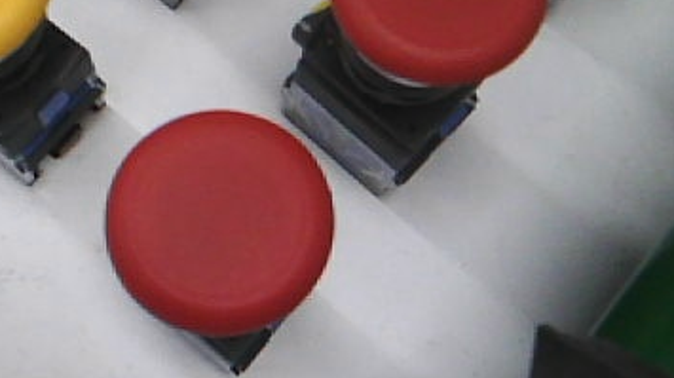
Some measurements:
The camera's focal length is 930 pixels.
i need the depth for the red button @ (219, 206)

6 inches.

Tell me if the red button @ (219, 206) would slide into a 0.81 inches opening without touching the sides.

No.

